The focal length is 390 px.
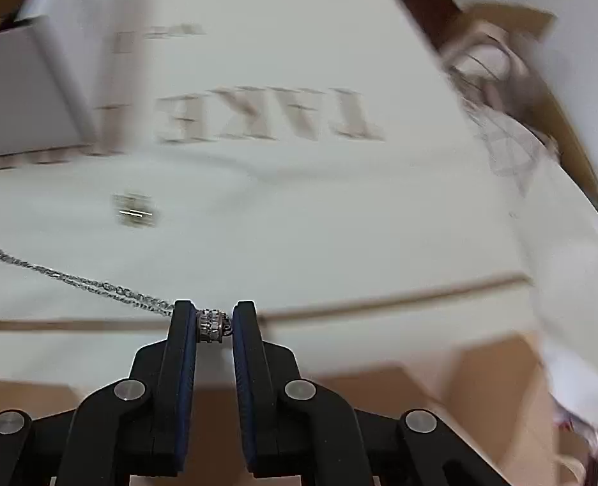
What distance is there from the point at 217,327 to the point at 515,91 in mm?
669

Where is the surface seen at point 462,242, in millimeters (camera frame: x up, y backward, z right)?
(-1, -163, 72)

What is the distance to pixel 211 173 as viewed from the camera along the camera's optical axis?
0.501 ft

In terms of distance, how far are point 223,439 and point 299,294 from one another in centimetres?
5.8

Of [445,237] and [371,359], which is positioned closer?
[371,359]

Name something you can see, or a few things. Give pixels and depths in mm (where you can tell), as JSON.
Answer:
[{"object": "white printed cloth", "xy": [280, 213], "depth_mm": 153}, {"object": "silver chain necklace", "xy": [63, 273]}]

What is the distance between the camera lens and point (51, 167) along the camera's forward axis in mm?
142

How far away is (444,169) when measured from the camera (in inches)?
6.87

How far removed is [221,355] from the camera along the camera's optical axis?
13.2 cm

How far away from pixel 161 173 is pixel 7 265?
0.075 m

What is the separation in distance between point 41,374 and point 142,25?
0.180m

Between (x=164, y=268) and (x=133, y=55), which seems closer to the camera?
(x=164, y=268)

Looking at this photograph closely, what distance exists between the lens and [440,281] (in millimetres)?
155

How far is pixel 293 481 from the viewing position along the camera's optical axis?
4.77 inches

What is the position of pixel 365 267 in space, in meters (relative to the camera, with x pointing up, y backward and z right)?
(-0.010, -0.152, 0.026)

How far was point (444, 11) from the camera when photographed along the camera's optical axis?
34.21 inches

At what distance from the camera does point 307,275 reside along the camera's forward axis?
14.7 centimetres

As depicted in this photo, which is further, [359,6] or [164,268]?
[359,6]
